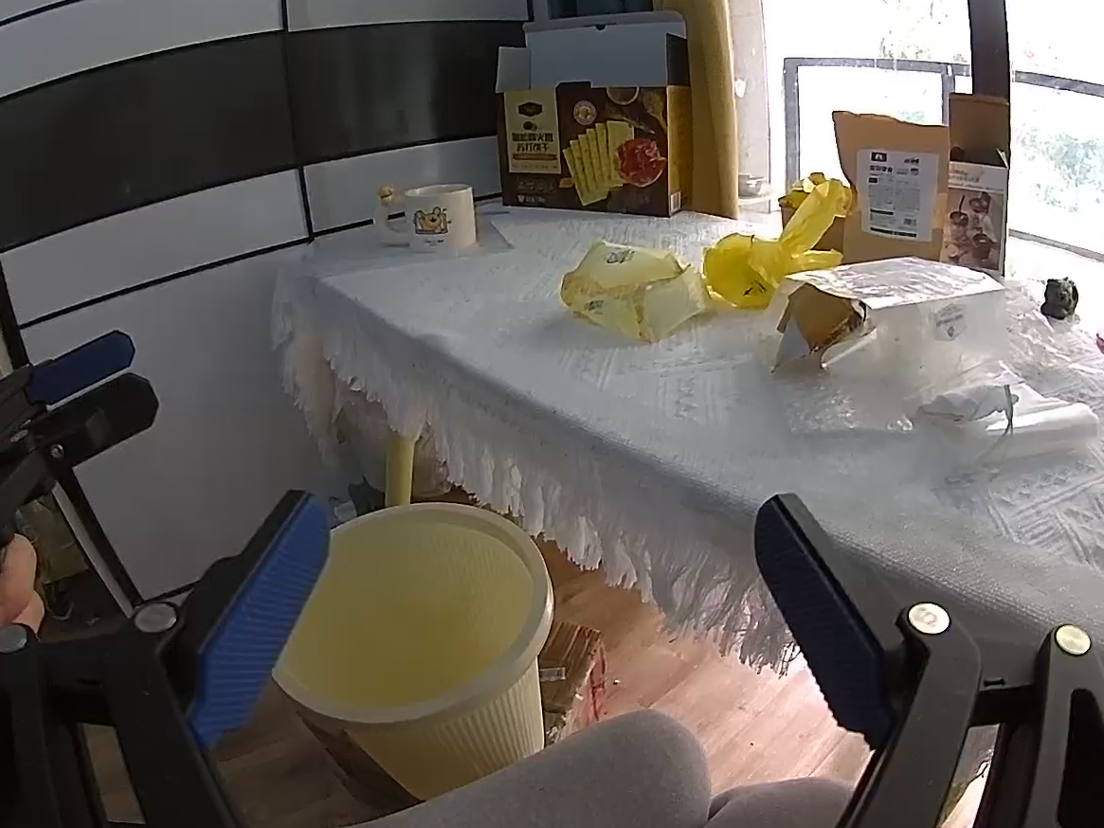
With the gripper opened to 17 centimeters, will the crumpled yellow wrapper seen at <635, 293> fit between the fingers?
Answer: Yes
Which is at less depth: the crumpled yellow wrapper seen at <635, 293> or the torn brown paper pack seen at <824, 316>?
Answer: The torn brown paper pack
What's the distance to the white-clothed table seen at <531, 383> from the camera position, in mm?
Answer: 414 millimeters
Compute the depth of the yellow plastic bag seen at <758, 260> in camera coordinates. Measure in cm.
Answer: 48.2 centimeters
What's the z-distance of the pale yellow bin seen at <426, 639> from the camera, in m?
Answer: 0.467 meters
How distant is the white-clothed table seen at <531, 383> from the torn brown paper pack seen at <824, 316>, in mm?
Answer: 208 millimeters
